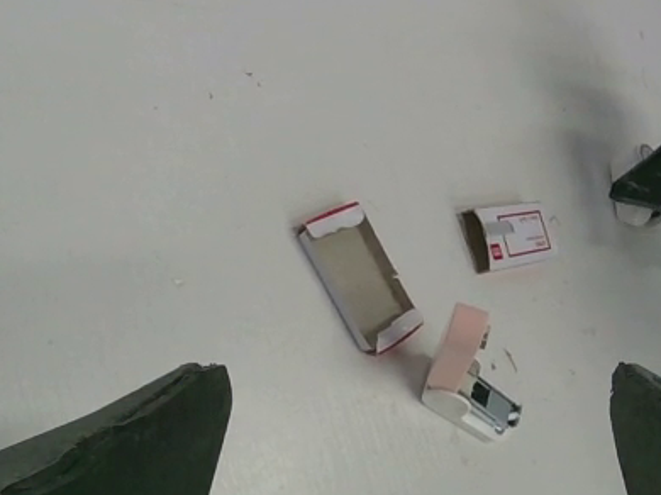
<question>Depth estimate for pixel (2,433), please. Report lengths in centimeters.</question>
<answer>24 centimeters.</answer>
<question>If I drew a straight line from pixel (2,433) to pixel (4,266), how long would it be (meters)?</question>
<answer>0.06 meters.</answer>
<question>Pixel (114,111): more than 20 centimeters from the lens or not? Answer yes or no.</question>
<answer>Yes.</answer>
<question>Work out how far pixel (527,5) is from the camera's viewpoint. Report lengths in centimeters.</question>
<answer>53 centimeters.</answer>
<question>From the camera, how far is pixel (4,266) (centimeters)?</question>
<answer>26 centimeters.</answer>
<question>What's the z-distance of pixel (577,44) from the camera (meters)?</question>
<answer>0.55 meters.</answer>
